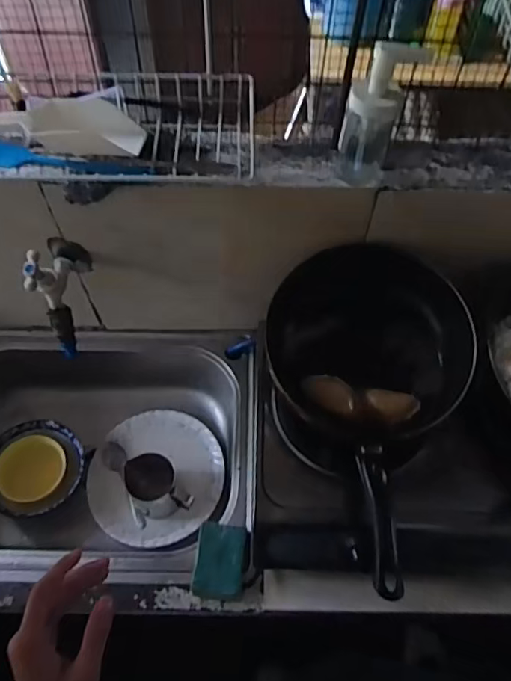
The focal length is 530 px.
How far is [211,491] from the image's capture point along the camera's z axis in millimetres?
961

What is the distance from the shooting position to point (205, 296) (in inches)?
39.50

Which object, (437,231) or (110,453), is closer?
(437,231)

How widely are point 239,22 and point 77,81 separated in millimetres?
208

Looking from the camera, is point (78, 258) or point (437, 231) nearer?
point (437, 231)

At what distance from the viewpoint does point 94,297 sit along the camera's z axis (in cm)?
90.5

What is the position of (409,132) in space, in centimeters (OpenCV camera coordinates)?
(26.7, -36.1, 91.9)

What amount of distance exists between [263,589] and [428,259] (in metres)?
0.517

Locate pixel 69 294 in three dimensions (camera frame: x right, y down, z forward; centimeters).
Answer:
(-31.8, -7.8, 90.4)

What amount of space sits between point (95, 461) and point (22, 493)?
13.5 centimetres

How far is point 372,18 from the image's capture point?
1.931ft

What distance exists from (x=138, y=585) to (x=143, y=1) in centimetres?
74.2

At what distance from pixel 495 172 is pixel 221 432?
625 millimetres

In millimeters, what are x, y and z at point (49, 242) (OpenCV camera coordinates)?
(-298, -141, 765)

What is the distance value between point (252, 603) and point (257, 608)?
0.034 feet

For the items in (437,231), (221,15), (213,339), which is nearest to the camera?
(221,15)

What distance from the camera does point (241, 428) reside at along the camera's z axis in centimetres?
88.0

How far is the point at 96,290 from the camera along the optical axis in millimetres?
899

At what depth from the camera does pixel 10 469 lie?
929mm

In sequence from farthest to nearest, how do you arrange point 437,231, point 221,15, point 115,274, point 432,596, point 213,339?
point 213,339 > point 115,274 > point 432,596 > point 437,231 > point 221,15

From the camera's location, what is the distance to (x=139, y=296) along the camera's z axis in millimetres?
952

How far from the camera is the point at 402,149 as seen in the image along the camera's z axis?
28.00 inches
